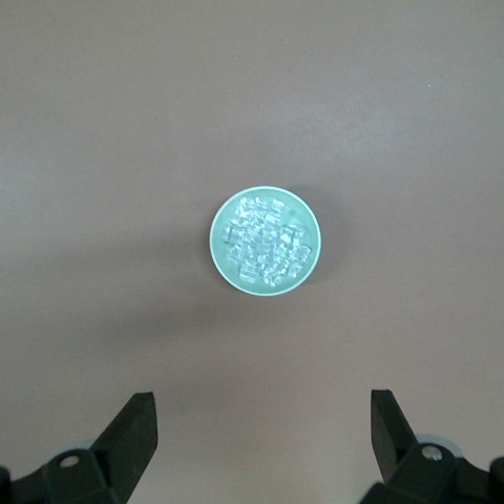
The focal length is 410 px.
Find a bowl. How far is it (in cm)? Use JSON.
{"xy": [216, 247], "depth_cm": 50.3}
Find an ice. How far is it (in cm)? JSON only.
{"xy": [265, 237], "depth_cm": 52.1}
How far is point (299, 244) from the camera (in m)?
0.520
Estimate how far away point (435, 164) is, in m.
0.532
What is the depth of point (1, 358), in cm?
56.6
